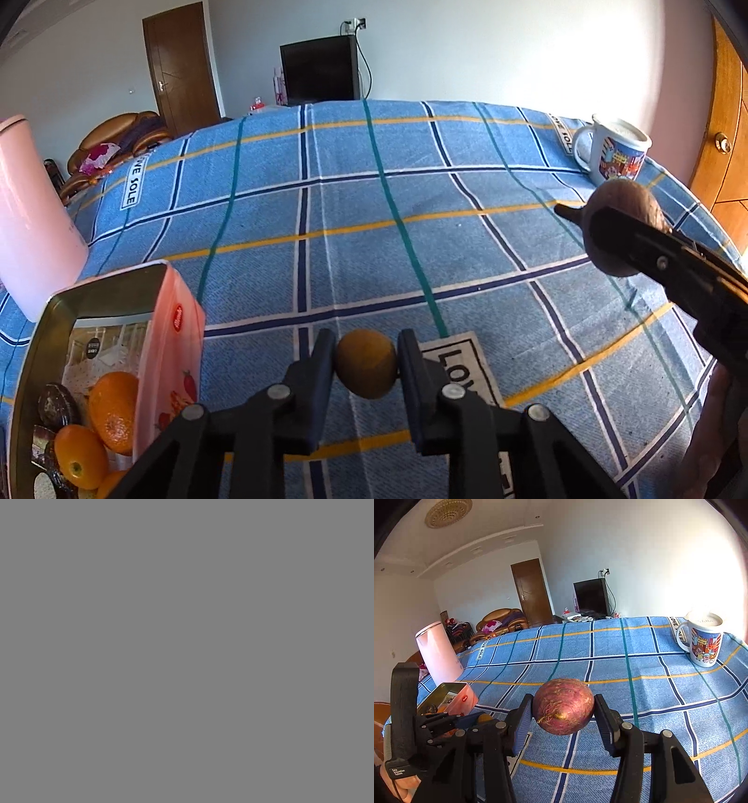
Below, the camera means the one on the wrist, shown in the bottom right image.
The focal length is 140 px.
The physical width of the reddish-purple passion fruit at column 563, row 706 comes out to 2 inches.
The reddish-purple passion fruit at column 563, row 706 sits 4 inches from the camera.
